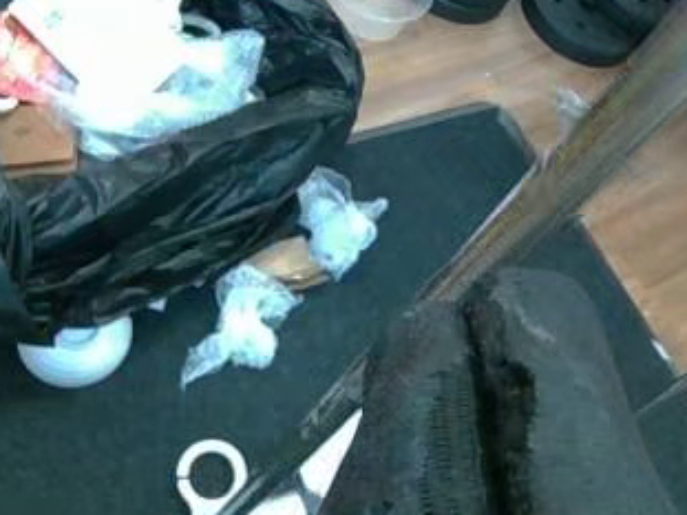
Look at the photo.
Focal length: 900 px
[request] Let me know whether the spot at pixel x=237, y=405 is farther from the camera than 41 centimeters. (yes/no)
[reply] Yes.
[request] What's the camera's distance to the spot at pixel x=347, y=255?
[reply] 92.2 centimeters.
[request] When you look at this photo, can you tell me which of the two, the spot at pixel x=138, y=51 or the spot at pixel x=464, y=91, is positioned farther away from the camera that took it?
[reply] The spot at pixel x=464, y=91.
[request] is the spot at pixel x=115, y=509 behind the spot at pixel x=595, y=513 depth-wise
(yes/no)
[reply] Yes.
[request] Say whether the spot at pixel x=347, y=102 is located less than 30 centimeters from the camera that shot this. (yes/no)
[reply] No.
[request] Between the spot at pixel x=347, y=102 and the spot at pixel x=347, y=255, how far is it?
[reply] 16.5 centimeters.
